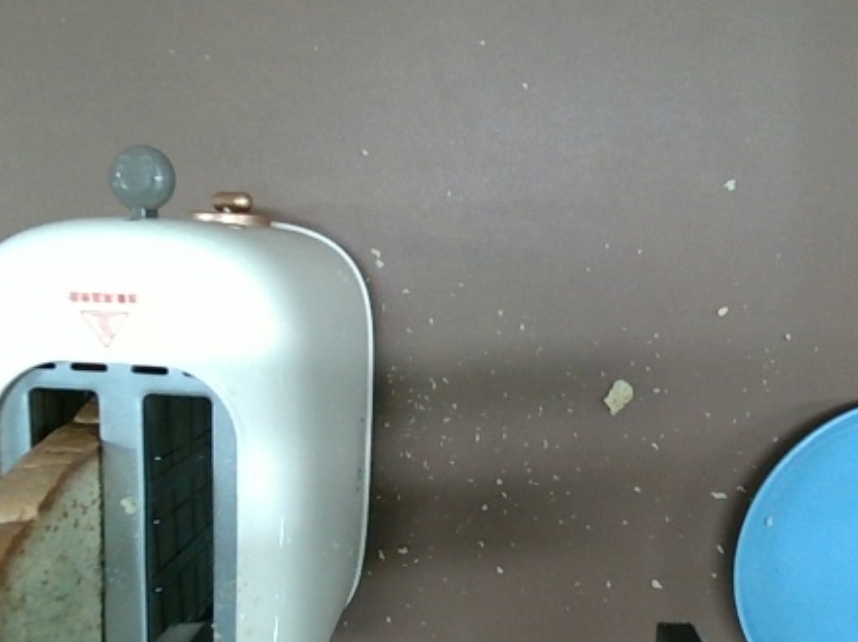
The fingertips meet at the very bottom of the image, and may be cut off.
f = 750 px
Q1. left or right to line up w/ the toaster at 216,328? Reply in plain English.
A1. I'd say left.

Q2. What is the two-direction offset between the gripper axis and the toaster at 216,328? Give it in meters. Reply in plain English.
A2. It's 0.083 m left and 0.063 m up in the gripper's frame.

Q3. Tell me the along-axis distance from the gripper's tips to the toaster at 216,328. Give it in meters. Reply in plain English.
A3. Approximately 0.102 m.

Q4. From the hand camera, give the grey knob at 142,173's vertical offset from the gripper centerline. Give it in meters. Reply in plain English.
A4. Estimate: 0.119 m up.

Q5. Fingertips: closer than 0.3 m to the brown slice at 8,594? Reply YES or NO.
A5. YES

